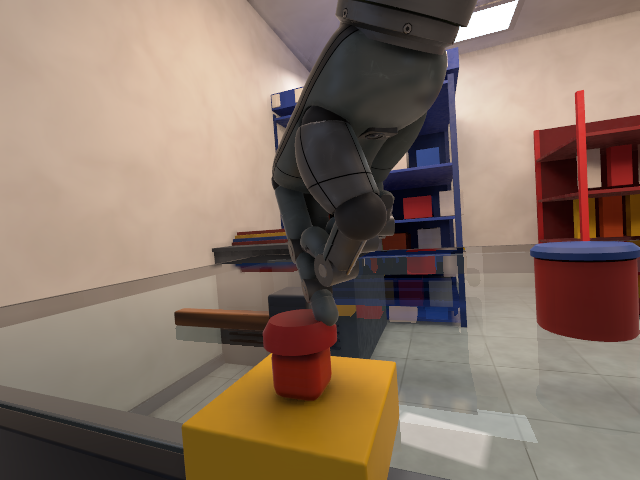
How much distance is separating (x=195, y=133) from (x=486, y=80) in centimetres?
386.4

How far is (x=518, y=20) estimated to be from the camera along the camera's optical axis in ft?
11.553

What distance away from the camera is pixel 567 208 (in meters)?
3.791

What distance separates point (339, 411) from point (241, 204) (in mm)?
2619

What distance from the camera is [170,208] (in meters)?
1.959

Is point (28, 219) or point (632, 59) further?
point (632, 59)

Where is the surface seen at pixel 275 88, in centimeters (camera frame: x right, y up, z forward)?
(-48.8, 166.1, 337.3)

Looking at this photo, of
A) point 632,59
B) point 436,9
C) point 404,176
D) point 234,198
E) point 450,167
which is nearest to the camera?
point 436,9

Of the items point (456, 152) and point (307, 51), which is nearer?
point (456, 152)

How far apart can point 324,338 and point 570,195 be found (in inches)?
144.08

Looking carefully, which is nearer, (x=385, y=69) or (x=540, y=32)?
(x=385, y=69)

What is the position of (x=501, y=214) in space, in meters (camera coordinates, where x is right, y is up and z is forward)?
(2.424, 0.341, 4.109)

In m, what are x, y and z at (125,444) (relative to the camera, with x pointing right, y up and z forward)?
(-0.148, -0.155, 0.234)

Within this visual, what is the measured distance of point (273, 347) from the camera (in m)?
0.189

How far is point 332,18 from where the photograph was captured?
10.706 feet

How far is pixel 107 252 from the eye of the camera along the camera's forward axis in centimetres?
157.2

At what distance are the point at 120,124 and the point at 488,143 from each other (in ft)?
13.734

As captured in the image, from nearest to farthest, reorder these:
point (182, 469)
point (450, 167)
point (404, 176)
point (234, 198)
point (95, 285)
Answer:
point (182, 469)
point (95, 285)
point (234, 198)
point (450, 167)
point (404, 176)

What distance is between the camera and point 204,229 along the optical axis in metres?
2.234

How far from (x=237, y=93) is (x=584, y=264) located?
2883 mm

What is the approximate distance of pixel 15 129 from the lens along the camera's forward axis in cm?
125.2

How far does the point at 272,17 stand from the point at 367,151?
376.7 centimetres

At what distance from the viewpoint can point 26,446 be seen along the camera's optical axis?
0.256m
